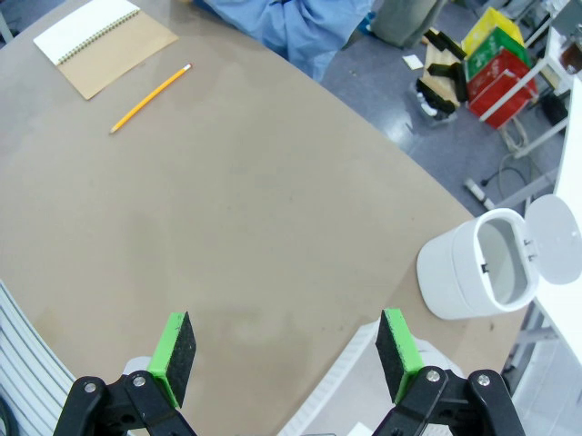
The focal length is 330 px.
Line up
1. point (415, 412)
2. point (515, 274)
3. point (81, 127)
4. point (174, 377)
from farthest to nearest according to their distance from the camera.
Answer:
1. point (81, 127)
2. point (515, 274)
3. point (174, 377)
4. point (415, 412)

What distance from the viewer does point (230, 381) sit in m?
0.381

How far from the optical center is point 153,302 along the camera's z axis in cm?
39.0

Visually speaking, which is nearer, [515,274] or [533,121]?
[515,274]

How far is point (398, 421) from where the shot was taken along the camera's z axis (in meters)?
0.073

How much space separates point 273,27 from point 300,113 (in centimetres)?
18.5

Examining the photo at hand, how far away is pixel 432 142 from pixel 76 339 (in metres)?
1.866

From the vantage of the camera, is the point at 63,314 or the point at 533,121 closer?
the point at 63,314

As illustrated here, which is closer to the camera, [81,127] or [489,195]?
[81,127]

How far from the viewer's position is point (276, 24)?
1.712ft

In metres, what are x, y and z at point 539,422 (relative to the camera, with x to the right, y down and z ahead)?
(1.183, 0.932, 1.038)

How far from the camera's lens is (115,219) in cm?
41.1

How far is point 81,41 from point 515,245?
0.838 meters

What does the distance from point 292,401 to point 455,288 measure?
256 millimetres

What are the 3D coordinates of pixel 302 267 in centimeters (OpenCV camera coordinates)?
(1.5, 5.4, 44.4)

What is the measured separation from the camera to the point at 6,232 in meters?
0.366

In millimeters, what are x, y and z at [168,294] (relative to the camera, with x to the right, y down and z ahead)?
(-157, 86, 398)

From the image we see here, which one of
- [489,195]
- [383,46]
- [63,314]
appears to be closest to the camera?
[63,314]

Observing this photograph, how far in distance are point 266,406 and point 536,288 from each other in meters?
0.393

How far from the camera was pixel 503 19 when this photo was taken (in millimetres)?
1733

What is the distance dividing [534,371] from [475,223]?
162.8cm

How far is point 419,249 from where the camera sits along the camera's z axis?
48.9 cm

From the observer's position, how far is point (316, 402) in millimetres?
340
